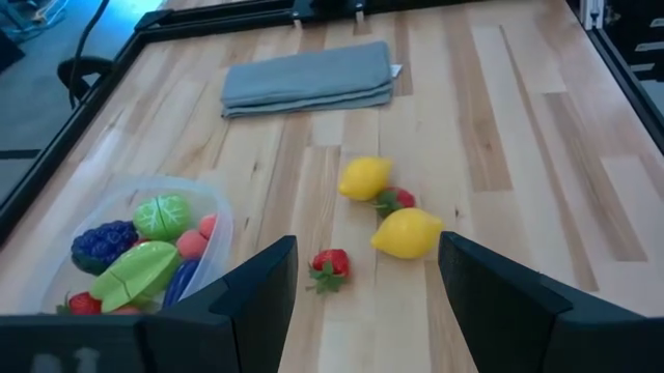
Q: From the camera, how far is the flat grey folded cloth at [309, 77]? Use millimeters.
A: 470mm
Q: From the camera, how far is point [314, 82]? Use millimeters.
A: 463mm
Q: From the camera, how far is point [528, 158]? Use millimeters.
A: 347mm
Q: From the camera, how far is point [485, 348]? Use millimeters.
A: 80mm
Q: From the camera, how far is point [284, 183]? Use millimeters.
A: 383mm
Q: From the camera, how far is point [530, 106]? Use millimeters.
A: 388mm
